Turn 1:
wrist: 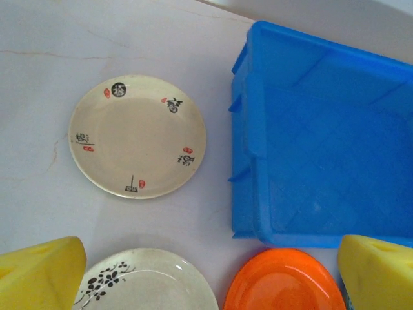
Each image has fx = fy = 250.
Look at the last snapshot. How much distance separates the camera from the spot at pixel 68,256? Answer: 0.085 m.
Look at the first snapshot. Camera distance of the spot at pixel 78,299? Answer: 0.221 m.
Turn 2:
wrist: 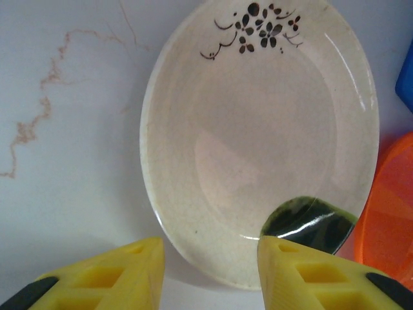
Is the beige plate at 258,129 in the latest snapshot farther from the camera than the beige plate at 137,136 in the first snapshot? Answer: No.
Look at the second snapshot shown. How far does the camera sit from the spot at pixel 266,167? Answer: 0.139 m.
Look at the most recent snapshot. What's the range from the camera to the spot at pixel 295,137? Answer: 0.148 m.
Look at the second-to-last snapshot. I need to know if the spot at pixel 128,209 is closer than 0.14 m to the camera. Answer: No.
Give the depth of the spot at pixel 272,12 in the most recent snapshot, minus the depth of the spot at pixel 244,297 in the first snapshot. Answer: -0.139 m.
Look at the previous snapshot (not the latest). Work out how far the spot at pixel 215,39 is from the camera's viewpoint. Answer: 0.385 m.
